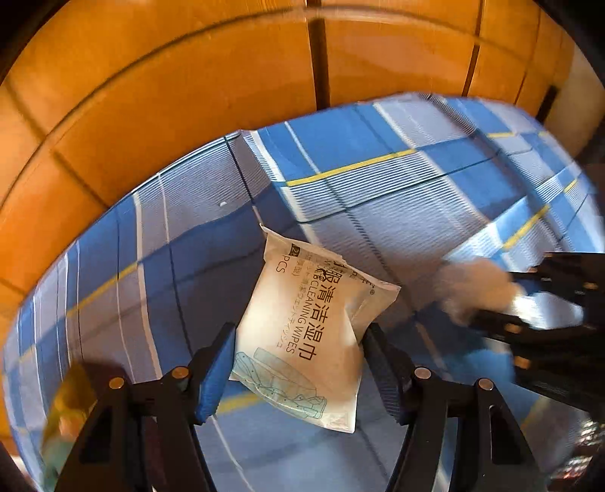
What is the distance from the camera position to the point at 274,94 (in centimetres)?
25.4

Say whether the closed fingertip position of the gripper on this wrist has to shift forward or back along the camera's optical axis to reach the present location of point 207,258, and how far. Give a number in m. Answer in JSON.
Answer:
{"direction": "forward", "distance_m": 0.061}

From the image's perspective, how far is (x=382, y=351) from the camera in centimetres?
8.6

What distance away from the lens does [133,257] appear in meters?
0.204

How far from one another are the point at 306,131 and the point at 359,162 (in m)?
0.073

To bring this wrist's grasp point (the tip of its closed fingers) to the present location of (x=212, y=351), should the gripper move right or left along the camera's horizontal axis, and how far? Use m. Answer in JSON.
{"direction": "left", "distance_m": 0.036}

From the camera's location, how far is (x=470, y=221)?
185 millimetres

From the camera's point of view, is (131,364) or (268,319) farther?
(131,364)

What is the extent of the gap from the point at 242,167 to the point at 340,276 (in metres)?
0.176

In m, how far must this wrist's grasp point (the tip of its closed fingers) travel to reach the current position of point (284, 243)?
0.048

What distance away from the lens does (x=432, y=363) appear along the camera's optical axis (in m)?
0.137

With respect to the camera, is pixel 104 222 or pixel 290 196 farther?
pixel 104 222

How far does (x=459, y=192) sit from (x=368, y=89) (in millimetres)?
233

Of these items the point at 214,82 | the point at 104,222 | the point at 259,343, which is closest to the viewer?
the point at 259,343

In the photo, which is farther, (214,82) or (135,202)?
(135,202)

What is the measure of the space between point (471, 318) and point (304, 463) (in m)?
0.156

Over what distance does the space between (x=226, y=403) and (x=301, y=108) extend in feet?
1.210

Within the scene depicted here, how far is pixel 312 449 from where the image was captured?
12.3 cm

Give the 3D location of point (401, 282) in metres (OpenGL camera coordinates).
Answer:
(0.076, -0.014, -0.166)

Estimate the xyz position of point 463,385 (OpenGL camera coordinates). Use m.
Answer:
(0.061, -0.045, -0.062)

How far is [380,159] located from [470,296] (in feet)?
0.553

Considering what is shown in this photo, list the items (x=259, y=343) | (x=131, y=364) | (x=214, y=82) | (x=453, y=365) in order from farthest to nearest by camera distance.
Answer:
(x=214, y=82), (x=131, y=364), (x=453, y=365), (x=259, y=343)

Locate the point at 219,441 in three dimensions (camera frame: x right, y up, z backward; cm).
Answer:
(-5.9, -12.8, -12.5)

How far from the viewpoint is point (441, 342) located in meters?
0.143

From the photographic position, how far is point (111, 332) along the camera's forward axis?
17.2 cm

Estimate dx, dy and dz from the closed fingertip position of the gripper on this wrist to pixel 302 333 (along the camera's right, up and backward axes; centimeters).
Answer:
(0.1, 0.2, 2.4)

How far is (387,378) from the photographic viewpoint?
77 millimetres
